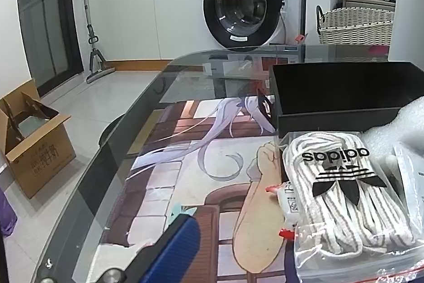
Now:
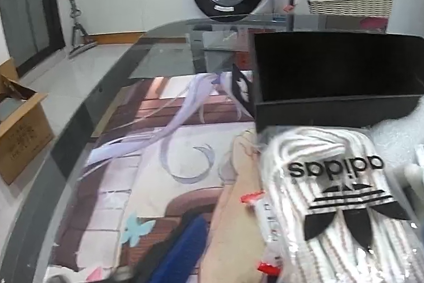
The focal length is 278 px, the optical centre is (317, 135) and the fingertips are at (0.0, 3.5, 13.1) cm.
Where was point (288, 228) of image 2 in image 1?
[302, 192]
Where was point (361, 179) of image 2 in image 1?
[352, 162]
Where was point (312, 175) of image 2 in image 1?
[318, 160]
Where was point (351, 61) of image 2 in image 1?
[349, 84]
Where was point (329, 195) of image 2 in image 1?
[330, 171]
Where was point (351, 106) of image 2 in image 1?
[348, 117]
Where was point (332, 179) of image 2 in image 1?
[332, 163]
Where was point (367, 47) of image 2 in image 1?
[362, 73]
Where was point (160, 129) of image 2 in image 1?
[196, 141]
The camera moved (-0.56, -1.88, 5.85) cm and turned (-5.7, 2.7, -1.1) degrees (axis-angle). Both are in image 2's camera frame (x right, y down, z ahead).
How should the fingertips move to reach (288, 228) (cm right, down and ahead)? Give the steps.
In image 1: (302, 192)
Lens distortion: small
Without the rotation = (302, 192) rotated by (5.7, -2.7, 1.1) degrees = (288, 163)
Parallax in y = 163 - 228 = -65 px
Pixels from centre = 163 - 135 = 28 px
Depth = (focal length × move down - pixels from centre × move ahead) / parallax = (278 × (-1.88) - 28 × 5.85) / (-65) = (-522.64 - 163.8) / (-65) = -686.44 / (-65) = 10.6 cm
Right of the camera ≈ -1.2 cm
Down from the camera ≈ 3.7 cm
From the fingertips = (right, down, depth) - fingertips = (-1.2, 3.7, 10.6) - (0.0, 3.5, 13.1) = (-1.2, 0.2, -2.5) cm
Would the fingertips close on that exact spot? yes
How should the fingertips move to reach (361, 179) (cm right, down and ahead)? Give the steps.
In image 1: (352, 162)
Lens distortion: small
Without the rotation = (352, 162) rotated by (5.7, -2.7, 1.1) degrees = (338, 135)
Parallax in y = 135 - 179 = -44 px
Pixels from centre = 135 - 135 = 0 px
Depth = (focal length × move down - pixels from centre × move ahead) / parallax = (278 × (-1.88) - 0 × 5.85) / (-44) = (-522.64 - 0) / (-44) = -522.64 / (-44) = 11.9 cm
Right of the camera = (x - centre x) × depth / focal length = (361 - 317) × 11.9 / 278 = 1.9 cm
Down from the camera = (y - centre y) × depth / focal length = (179 - 135) × 11.9 / 278 = 1.9 cm
From the fingertips = (right, down, depth) - fingertips = (1.9, 1.9, 11.9) - (0.0, 3.5, 13.1) = (1.9, -1.6, -1.2) cm
Would the fingertips close on that exact spot? no
